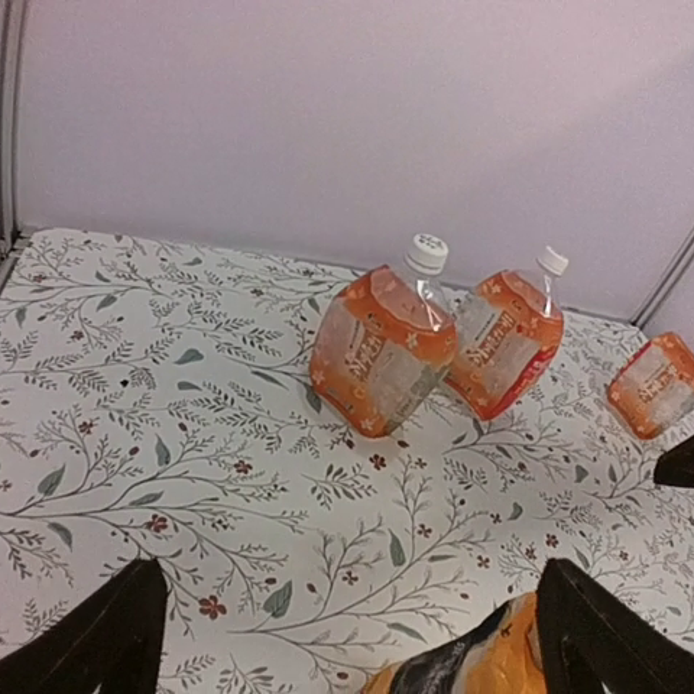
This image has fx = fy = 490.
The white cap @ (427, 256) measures 3 centimetres across.
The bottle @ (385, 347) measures 11 centimetres across.
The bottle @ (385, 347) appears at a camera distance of 40 centimetres.
